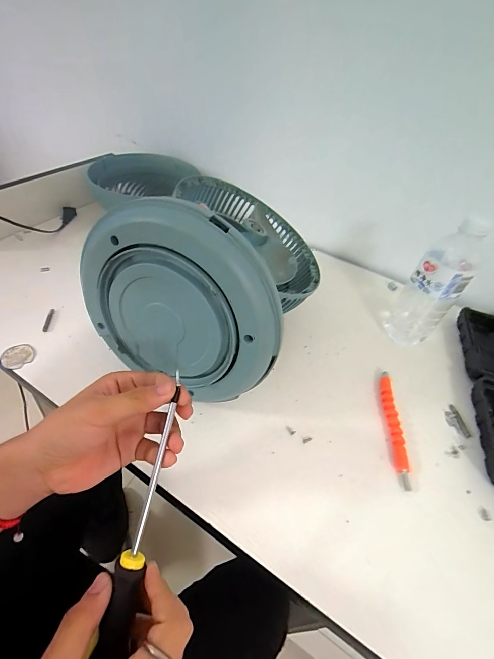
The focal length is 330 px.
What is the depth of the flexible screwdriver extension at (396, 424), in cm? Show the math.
Opposite edges: (381, 373), (408, 492)
Actual size ≈ 16.1 cm
Size in pixels = √((408 - 381)² + (492 - 373)²) = 122 px
Depth = focal length · actual size / size in pixels = 330 · 16.1 / 122 = 43.5 cm
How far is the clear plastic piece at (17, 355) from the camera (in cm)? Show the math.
Opposite edges: (1, 365), (33, 347)
Actual size ≈ 5.3 cm
Size in pixels = √((33 - 1)² + (365 - 347)²) = 37 px
Depth = focal length · actual size / size in pixels = 330 · 5.3 / 37 = 47.3 cm
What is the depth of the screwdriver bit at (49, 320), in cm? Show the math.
Opposite edges: (53, 308), (44, 332)
Actual size ≈ 4.0 cm
Size in pixels = √((53 - 44)² + (332 - 308)²) = 26 px
Depth = focal length · actual size / size in pixels = 330 · 4.0 / 26 = 50.8 cm
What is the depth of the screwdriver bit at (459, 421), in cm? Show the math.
Opposite edges: (449, 404), (468, 438)
Actual size ≈ 5.4 cm
Size in pixels = √((468 - 449)² + (438 - 404)²) = 39 px
Depth = focal length · actual size / size in pixels = 330 · 5.4 / 39 = 45.7 cm
